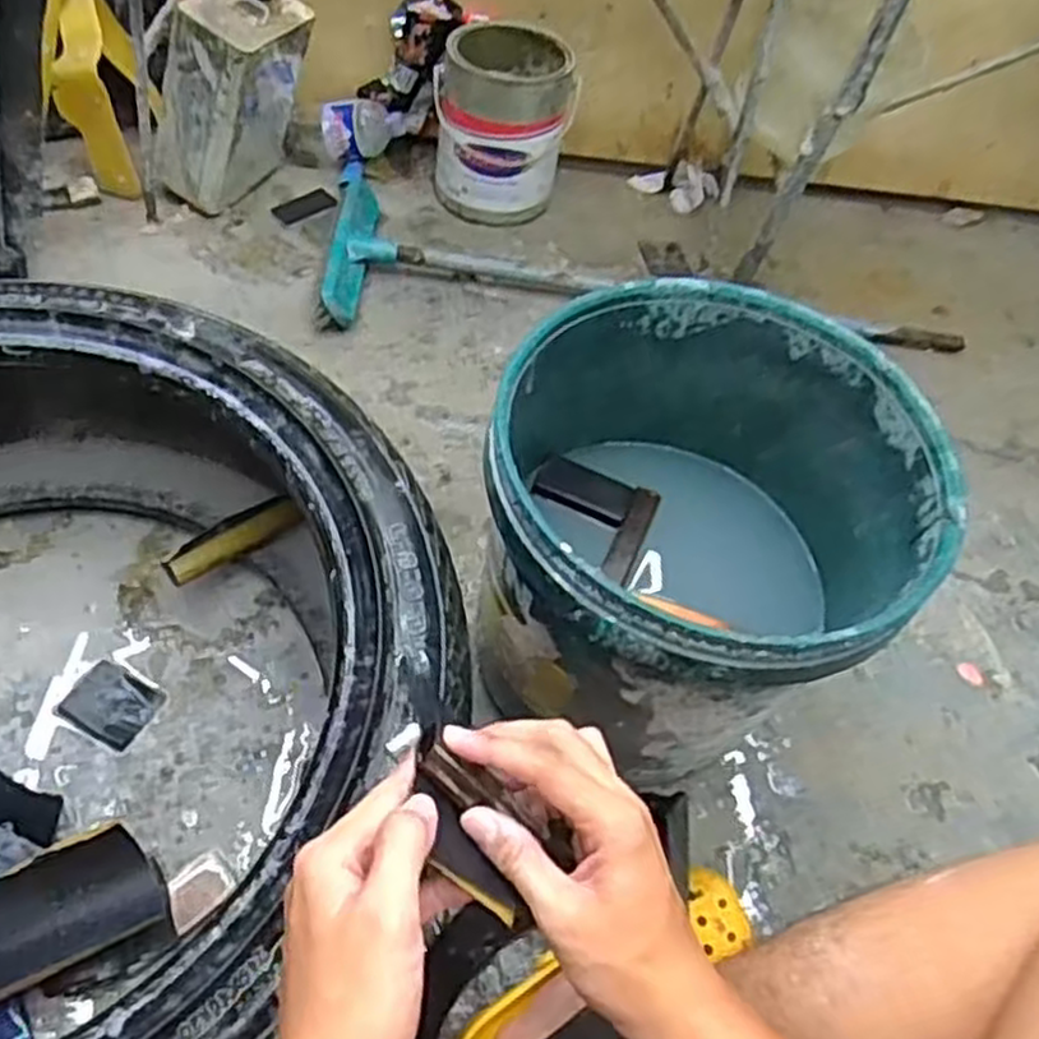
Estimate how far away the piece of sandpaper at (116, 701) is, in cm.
80.2
